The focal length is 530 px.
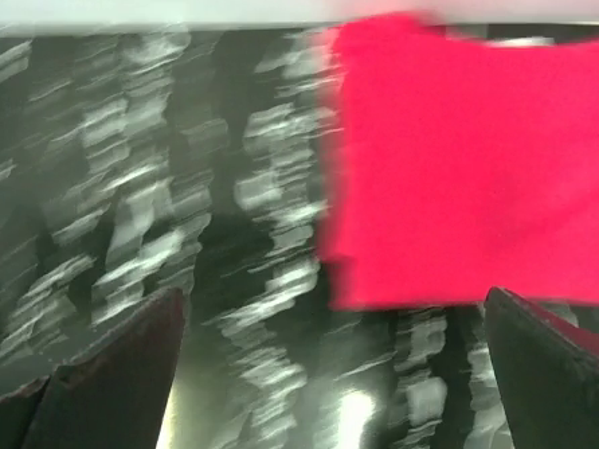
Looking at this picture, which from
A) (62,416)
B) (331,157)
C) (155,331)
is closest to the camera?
(62,416)

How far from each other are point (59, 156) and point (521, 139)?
14.31 inches

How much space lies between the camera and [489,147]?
0.376m

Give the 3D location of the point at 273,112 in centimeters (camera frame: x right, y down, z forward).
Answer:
(-2.0, -8.7, 41.5)

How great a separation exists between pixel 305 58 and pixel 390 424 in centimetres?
28.2

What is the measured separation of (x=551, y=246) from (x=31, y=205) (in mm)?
402

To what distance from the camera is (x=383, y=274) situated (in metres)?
0.368

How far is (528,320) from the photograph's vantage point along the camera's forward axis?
11.5 centimetres

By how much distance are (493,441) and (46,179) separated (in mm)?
395

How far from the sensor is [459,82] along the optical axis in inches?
15.32

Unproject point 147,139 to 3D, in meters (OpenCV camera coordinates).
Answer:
(-0.121, -0.068, 0.431)

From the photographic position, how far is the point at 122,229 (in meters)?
0.421

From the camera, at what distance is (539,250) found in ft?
1.166

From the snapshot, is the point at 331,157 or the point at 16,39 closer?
the point at 331,157

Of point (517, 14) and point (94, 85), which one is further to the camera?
point (94, 85)

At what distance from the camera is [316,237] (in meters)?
0.391

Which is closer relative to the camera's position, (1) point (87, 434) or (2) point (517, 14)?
(1) point (87, 434)

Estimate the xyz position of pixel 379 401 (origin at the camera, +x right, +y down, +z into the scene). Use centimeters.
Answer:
(5.6, 12.4, 36.3)

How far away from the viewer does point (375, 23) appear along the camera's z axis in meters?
0.406

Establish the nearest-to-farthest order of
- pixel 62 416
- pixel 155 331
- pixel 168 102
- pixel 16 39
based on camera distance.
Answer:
1. pixel 62 416
2. pixel 155 331
3. pixel 168 102
4. pixel 16 39

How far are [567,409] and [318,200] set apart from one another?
1.010 feet

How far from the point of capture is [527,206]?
363 millimetres

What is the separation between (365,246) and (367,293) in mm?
33
